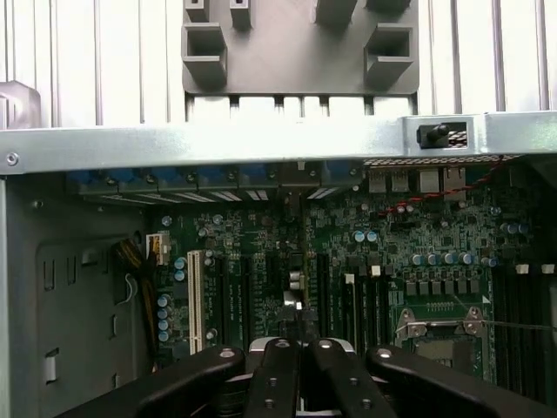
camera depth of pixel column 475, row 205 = 28.1 centimetres.
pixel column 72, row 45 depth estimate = 30.5 centimetres.
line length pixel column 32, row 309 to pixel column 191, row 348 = 13.8 centimetres.
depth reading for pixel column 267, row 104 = 30.3 centimetres.
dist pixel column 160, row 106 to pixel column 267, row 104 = 9.5 centimetres.
